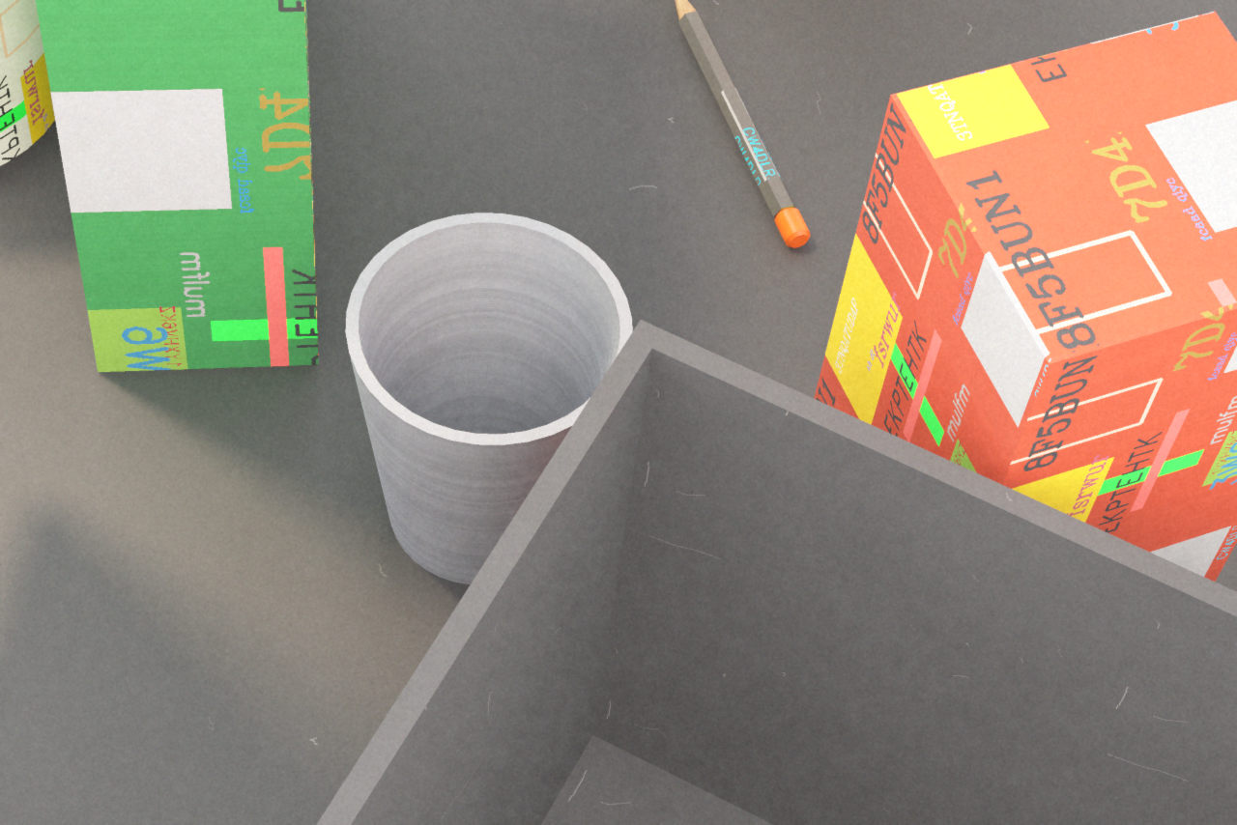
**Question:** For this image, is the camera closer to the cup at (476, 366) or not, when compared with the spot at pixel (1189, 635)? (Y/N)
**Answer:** N

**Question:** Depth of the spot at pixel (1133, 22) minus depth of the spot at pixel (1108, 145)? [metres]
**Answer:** 0.299 m

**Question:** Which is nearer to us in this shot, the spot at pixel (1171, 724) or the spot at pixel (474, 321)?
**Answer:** the spot at pixel (1171, 724)

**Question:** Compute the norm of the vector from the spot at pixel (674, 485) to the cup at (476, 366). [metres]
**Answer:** 0.143 m

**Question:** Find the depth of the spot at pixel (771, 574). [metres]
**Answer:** 0.524 m

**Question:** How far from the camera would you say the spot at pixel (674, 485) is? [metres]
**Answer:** 0.516 m

